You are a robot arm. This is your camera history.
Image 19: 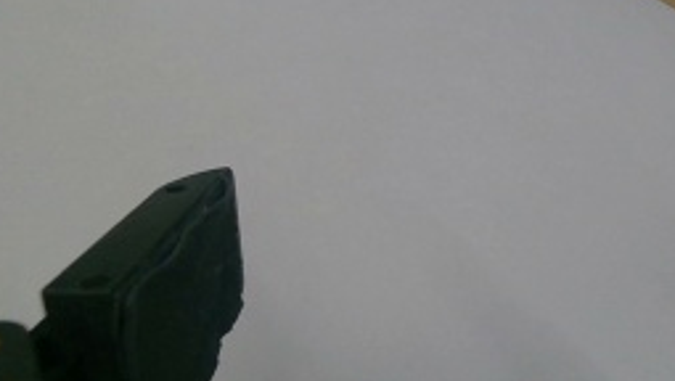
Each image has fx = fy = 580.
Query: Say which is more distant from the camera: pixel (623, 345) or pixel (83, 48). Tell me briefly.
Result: pixel (83, 48)
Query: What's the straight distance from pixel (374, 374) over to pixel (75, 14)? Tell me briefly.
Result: Just about 19.9 centimetres.
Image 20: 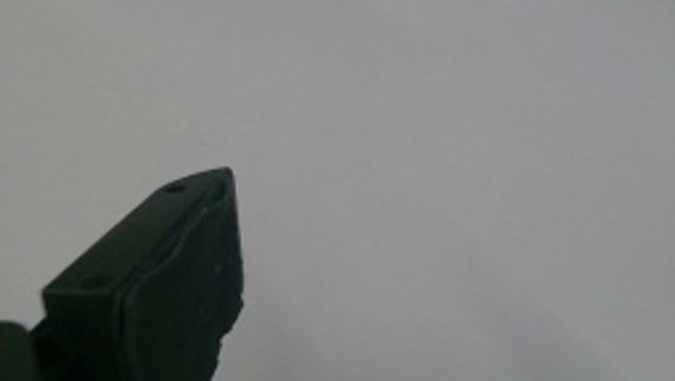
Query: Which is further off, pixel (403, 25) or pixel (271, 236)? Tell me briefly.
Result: That's pixel (403, 25).
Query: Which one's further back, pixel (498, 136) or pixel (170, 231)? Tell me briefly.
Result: Pixel (498, 136), I'd say.
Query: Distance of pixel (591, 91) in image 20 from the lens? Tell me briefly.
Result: I'd estimate 27.5 centimetres.
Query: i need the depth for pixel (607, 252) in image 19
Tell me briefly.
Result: I'd estimate 20.6 centimetres.
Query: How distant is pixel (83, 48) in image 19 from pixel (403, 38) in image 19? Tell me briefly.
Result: ~14.4 centimetres
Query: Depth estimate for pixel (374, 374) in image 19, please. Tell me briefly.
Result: Roughly 16.2 centimetres.
